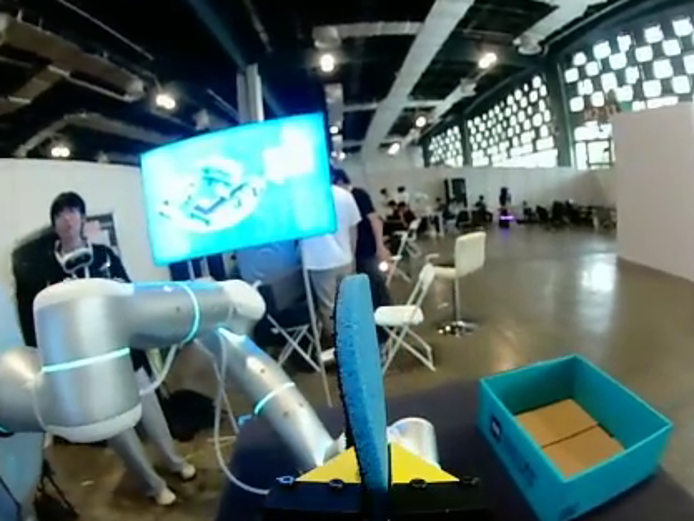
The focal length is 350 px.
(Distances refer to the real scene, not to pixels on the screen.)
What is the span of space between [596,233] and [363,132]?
5.271 m

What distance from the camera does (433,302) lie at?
4070 mm

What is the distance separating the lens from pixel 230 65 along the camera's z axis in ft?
16.305

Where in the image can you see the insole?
(360, 357)

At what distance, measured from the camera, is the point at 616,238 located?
5.418m

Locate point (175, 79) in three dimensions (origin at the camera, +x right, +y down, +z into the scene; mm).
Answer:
(-2765, -3000, 4615)

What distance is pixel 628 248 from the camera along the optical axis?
14.880 ft

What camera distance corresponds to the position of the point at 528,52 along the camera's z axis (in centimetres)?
515.9

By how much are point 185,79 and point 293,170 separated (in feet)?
15.257

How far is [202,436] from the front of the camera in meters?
2.083

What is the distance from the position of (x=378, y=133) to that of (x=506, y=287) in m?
4.271

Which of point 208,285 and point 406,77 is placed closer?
point 208,285

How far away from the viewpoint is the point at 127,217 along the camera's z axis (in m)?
3.580

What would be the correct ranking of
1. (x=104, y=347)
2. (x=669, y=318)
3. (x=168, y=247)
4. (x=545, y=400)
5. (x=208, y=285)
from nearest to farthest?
(x=104, y=347) → (x=208, y=285) → (x=545, y=400) → (x=168, y=247) → (x=669, y=318)

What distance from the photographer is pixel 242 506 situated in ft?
1.965

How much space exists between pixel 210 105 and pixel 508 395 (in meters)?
6.386

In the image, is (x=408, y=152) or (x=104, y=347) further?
(x=408, y=152)

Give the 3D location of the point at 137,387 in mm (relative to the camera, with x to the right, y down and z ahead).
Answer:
(-265, 144, 359)
